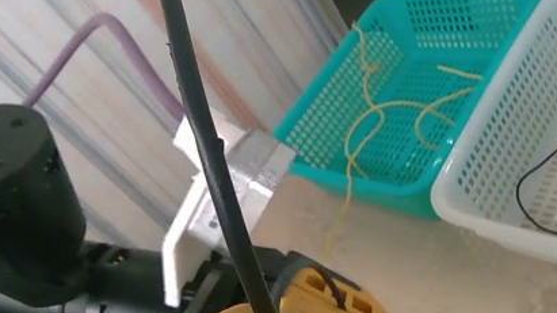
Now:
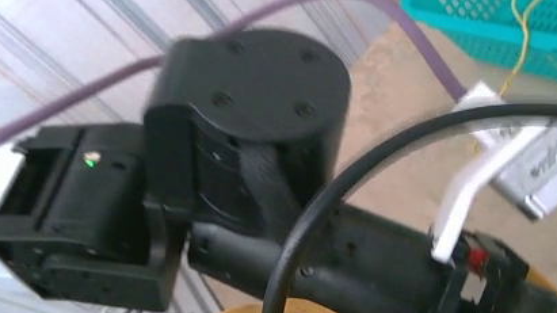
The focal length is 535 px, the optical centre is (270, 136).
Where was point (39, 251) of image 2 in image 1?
moved
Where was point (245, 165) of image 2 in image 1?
moved
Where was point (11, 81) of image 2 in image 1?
out of view
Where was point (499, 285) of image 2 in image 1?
moved
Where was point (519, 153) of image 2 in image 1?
hidden
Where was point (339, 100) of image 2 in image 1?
moved
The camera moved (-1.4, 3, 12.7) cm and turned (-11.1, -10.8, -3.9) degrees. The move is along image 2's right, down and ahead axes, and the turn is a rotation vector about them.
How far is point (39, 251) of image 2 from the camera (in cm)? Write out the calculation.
In image 1: it moved, so can't triangulate
Estimated depth ≈ 22.1 cm
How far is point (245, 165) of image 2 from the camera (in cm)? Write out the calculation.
In image 1: it moved, so can't triangulate
Estimated depth ≈ 17.1 cm
